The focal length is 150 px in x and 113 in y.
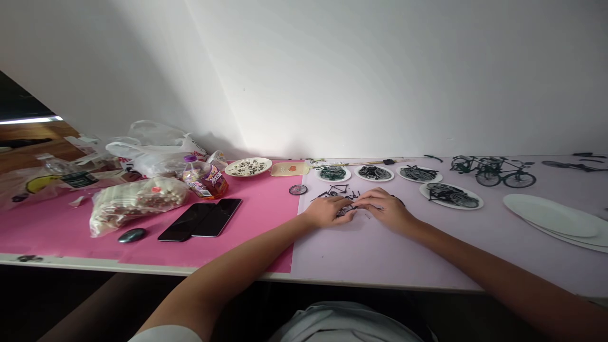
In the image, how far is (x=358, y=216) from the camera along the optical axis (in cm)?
41.8

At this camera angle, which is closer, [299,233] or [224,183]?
[299,233]

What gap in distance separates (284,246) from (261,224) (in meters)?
0.12

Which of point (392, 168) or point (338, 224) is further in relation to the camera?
point (392, 168)

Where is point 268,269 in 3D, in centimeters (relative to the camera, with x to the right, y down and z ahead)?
(-6.8, 25.8, 29.6)

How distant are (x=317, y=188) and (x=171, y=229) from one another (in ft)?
1.80

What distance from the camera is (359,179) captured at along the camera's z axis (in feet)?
1.91

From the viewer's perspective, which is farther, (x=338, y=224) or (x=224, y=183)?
(x=224, y=183)

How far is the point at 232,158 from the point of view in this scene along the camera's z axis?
83.8 cm

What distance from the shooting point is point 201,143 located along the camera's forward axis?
2.582 ft

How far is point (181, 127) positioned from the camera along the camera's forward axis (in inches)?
28.55

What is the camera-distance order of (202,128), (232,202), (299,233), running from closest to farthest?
(299,233) < (232,202) < (202,128)

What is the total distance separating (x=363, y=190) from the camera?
523 millimetres

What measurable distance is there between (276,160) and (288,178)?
0.22m

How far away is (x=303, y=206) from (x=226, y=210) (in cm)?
32.5

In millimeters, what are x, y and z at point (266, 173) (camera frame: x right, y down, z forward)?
(-165, 13, 672)

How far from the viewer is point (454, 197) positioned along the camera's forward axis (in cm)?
45.3

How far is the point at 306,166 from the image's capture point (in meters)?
0.70

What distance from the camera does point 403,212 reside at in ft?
1.06

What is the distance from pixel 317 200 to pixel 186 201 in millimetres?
459

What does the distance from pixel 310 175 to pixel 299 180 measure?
0.06 metres

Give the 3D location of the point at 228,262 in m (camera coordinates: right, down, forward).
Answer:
(-0.128, 0.209, 0.257)

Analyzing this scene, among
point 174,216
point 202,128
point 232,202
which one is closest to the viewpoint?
point 174,216
